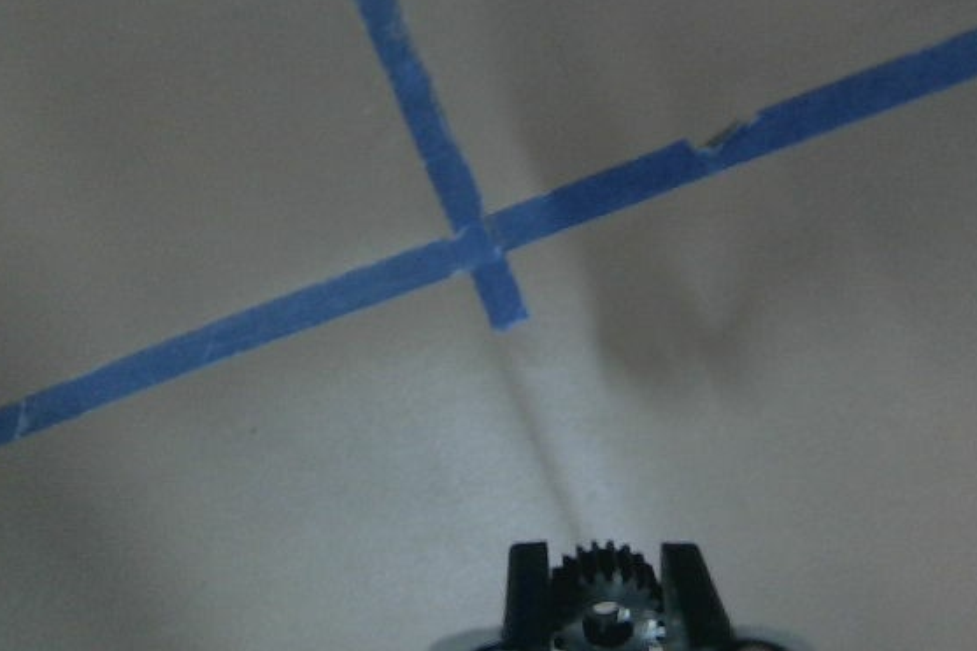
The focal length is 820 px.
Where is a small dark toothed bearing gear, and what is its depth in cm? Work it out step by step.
Position in the image: (604, 588)
Opposite edges: (555, 607), (660, 607)
Size in pixels = 660 - 555 = 105 px
Actual size ≈ 1.8 cm
Depth = focal length * actual size / size in pixels = 820 * 1.8 / 105 = 14.1 cm
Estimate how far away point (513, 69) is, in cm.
18.6
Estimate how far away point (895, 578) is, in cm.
20.5
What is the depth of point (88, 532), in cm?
23.0
